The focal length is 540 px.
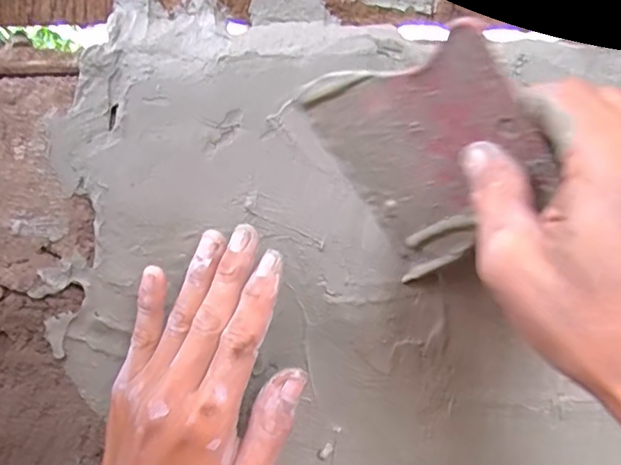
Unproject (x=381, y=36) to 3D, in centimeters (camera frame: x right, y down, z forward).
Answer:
(3.8, -10.5, 28.9)

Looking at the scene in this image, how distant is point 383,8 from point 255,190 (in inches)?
4.85

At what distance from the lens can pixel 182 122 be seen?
0.986ft

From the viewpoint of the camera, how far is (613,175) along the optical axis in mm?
175

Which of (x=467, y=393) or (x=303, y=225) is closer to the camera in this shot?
(x=303, y=225)

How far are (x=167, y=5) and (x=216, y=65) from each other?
0.048 m

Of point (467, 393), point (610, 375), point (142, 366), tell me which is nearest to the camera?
point (610, 375)

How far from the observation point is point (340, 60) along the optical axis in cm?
28.9

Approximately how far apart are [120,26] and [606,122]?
9.71 inches

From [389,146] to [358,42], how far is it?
6.0 centimetres

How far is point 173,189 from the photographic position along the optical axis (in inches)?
12.29

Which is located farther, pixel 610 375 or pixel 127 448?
pixel 127 448

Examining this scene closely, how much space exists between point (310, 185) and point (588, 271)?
161mm

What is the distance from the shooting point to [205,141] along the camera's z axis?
303 mm

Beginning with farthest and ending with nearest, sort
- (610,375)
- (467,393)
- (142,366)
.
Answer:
(467,393) → (142,366) → (610,375)

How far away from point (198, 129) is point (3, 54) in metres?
0.122

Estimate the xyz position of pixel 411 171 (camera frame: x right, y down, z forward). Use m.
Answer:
(0.053, -0.032, 0.282)

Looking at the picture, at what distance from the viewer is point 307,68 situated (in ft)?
0.953

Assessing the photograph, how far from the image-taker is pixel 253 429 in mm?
287

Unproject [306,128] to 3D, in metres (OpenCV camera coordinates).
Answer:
(-0.002, -0.058, 0.298)

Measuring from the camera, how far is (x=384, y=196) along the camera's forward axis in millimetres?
299

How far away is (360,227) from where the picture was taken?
31.4cm

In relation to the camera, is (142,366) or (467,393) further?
(467,393)
